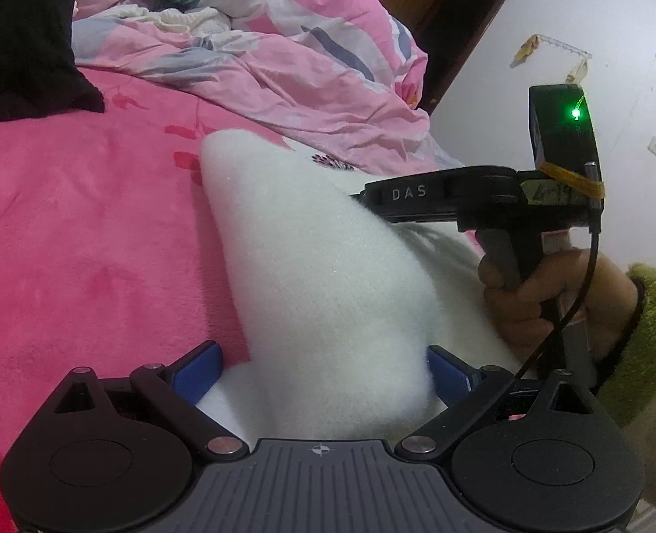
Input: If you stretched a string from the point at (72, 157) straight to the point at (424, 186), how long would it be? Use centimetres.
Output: 24.9
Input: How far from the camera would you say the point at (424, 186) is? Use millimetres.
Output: 162
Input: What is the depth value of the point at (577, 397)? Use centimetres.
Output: 6.9
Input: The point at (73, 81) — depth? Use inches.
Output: 9.4
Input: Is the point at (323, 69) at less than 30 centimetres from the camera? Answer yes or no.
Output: no
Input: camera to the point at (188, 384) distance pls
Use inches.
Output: 4.0
